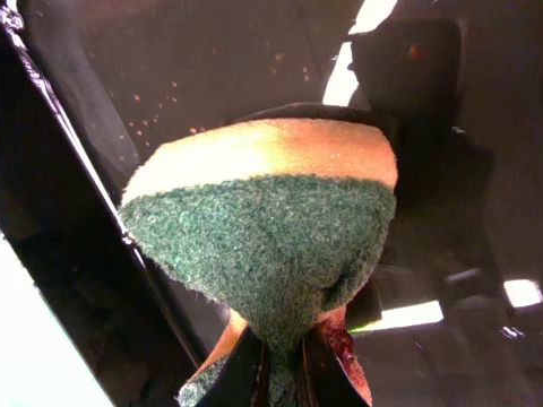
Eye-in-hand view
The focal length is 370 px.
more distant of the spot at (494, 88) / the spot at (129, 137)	The spot at (129, 137).
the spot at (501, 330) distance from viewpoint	116 millimetres.
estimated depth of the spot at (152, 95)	124 millimetres.
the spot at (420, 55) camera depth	97 millimetres.
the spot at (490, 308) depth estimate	115 millimetres.
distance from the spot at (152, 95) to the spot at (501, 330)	138 millimetres.
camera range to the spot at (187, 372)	151 millimetres.
